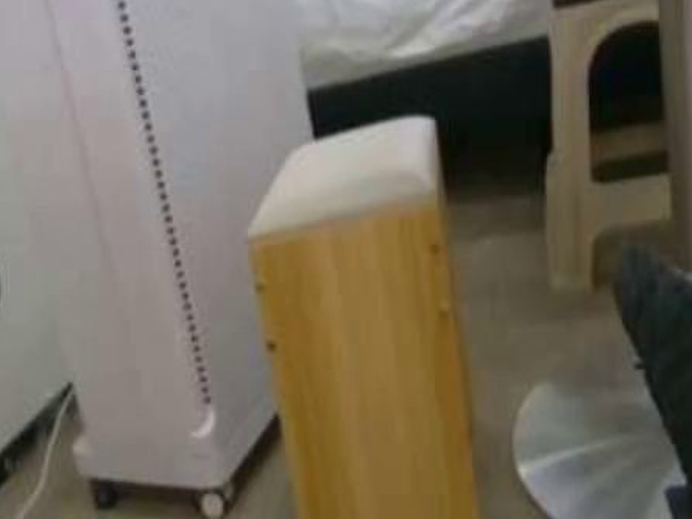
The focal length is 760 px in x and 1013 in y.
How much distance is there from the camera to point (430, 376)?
0.937 meters

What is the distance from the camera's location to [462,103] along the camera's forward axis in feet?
7.272

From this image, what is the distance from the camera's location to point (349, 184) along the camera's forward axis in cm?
97.4

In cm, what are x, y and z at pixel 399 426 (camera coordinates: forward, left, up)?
(96.1, -6.3, -15.7)

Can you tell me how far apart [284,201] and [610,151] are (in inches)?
45.81

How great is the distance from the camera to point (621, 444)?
115.4 centimetres

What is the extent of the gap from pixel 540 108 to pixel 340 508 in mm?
1379

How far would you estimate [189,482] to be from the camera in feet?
4.051

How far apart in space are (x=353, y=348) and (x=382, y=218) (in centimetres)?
13.0

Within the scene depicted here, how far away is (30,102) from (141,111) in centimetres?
21.2

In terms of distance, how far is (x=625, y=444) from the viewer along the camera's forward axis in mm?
1153

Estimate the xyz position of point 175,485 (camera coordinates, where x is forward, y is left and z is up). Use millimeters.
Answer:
(1249, 291, -286)

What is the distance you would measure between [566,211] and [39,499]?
3.792 ft

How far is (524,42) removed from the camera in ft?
6.918

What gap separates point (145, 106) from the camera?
107.9 cm

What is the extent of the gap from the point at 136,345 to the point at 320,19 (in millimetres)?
1238

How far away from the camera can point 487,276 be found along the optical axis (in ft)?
5.939

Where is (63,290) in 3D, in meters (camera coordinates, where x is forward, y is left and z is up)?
(1.232, 0.481, -0.039)
